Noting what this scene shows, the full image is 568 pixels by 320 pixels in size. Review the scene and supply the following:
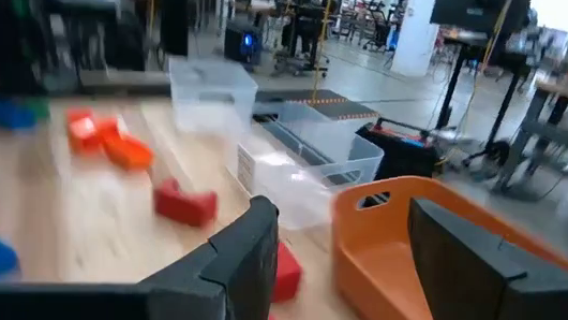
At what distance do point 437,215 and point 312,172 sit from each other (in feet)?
0.851

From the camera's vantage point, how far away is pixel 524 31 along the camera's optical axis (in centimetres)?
265.6

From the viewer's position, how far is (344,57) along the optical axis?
19.208 ft

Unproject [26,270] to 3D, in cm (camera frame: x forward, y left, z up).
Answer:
(28.9, 20.4, -8.7)

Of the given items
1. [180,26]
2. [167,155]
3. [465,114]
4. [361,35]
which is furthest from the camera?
[361,35]

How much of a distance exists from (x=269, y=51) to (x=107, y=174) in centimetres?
528.4

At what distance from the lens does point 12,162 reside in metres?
0.428

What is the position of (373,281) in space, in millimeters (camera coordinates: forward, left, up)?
(251, -66, -89)

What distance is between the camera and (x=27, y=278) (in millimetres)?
281

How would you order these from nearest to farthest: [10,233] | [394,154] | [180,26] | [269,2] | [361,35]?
1. [10,233]
2. [394,154]
3. [180,26]
4. [269,2]
5. [361,35]

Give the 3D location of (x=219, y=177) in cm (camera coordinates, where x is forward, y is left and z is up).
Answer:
(46.3, 8.4, -2.3)

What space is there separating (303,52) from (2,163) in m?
5.266

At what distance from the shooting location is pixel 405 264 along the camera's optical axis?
1.126ft

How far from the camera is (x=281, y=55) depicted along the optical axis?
5.442 meters

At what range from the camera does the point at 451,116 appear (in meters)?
3.648

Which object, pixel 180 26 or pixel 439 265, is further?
pixel 180 26

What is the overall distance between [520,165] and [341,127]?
3299mm

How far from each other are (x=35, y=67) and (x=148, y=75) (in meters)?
0.215

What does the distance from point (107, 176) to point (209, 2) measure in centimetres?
547.5

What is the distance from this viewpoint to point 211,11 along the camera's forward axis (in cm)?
532.6

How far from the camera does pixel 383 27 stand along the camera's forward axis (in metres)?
5.539

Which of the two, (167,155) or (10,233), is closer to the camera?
(10,233)
